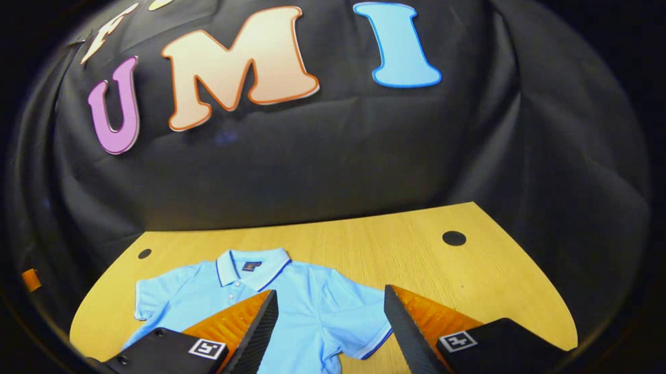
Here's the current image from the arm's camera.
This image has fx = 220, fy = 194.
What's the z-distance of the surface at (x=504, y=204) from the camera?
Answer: The surface at (x=504, y=204) sits 542 mm from the camera.
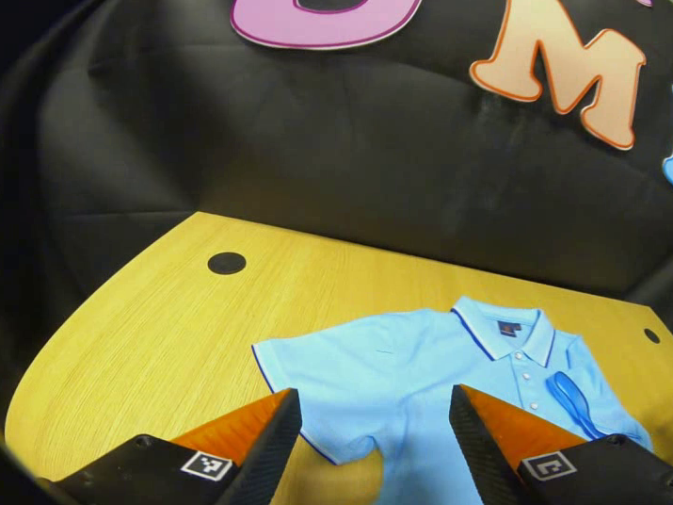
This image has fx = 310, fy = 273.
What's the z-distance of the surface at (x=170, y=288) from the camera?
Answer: The surface at (x=170, y=288) sits 324 mm from the camera.
